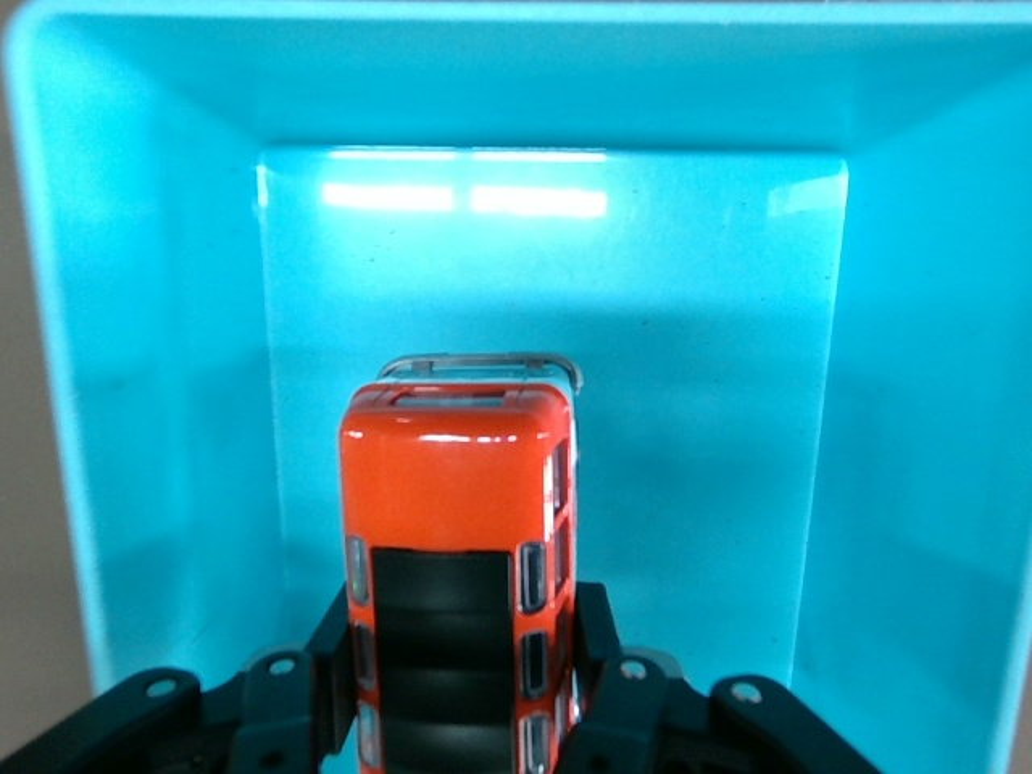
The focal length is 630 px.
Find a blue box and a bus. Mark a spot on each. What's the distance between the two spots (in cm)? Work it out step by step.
Blue box: at (758, 210), depth: about 22.8 cm
Bus: at (460, 442), depth: about 11.9 cm
Offset in the image plane: about 12.5 cm
Depth offset = 22.8 - 11.9 = 10.9 cm
Total distance = sqrt(offset in the image plane^2 + depth offset^2) = sqrt(12.5^2 + 10.9^2) = 16.6 cm
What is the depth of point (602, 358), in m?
0.241
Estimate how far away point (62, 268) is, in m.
0.148
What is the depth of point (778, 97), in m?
0.164
